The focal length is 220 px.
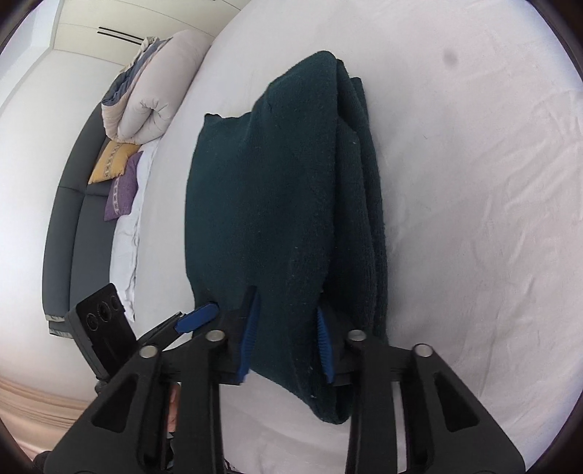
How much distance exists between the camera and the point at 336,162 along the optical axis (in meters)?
0.117

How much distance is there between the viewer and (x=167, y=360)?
63 mm

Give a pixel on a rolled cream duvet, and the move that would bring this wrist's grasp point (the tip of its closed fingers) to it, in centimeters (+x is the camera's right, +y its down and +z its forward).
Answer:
[153,87], offset (-69.6, -77.5, 63.3)

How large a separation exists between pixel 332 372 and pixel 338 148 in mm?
110

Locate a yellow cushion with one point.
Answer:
[113,160]

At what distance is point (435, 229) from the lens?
0.393ft

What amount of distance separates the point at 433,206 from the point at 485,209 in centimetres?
3.6

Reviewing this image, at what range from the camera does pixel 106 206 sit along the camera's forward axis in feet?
3.972

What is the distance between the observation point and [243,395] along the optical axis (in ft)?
0.694

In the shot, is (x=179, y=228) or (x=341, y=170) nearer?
(x=341, y=170)

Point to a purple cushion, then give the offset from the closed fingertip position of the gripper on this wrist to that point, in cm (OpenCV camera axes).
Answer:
(124, 189), offset (-106.2, -33.1, 95.8)

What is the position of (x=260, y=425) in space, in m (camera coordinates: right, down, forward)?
(-0.037, 0.211, 0.182)

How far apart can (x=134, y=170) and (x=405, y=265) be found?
1.514 metres

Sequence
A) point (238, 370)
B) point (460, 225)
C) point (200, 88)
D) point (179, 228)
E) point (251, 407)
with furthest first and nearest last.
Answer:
point (200, 88) → point (179, 228) → point (251, 407) → point (460, 225) → point (238, 370)

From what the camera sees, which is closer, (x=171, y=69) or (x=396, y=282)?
(x=396, y=282)

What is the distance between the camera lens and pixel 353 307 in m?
0.113

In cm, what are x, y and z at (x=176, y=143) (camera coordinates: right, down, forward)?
(-39.8, -31.6, 64.2)

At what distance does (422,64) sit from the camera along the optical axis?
0.382ft

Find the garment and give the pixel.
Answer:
[284,204]

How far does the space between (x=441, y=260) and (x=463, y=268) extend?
1.6 centimetres

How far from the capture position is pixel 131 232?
3.407 feet

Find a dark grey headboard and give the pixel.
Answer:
[69, 225]
